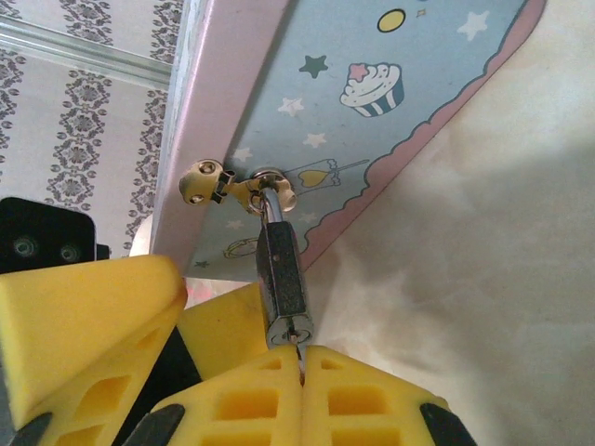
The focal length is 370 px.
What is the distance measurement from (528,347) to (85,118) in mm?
757

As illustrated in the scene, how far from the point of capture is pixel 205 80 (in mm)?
85

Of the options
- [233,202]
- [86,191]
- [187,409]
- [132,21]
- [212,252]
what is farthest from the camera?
[86,191]

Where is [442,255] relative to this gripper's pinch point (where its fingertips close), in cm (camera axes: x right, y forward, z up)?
(4.1, 1.2, 2.7)

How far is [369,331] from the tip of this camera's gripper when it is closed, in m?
0.047

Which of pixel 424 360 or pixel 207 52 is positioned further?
pixel 424 360

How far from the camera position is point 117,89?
685mm

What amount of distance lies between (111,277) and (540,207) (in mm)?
98

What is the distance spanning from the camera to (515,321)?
0.083 m

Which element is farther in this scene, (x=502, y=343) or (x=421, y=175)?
(x=421, y=175)

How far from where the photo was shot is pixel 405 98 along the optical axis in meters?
0.099

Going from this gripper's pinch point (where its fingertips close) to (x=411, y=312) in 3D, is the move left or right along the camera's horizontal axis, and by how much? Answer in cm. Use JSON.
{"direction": "right", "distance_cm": 3.5}

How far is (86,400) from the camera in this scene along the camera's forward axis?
0.260 feet

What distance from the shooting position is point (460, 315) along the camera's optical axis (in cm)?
9.7

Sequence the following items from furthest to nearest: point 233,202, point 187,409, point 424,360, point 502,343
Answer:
point 233,202 > point 424,360 > point 502,343 > point 187,409

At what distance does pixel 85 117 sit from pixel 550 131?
29.35 inches

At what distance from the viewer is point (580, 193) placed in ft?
0.242

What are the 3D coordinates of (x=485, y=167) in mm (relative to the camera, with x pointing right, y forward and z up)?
(49, 96, 16)

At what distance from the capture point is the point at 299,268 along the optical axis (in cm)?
9.4

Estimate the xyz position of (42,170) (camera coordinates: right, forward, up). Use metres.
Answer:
(-0.436, 0.618, 0.097)

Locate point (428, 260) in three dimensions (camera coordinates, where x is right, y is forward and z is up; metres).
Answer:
(0.039, 0.110, -0.010)

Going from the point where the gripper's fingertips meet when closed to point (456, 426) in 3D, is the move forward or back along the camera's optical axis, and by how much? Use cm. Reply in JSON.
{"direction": "back", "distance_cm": 3.6}

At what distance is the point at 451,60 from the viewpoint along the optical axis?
9.1cm

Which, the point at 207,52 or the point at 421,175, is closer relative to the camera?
the point at 207,52

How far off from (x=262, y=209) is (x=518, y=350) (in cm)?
7.7

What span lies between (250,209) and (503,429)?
0.297 feet

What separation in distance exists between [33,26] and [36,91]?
0.105 meters
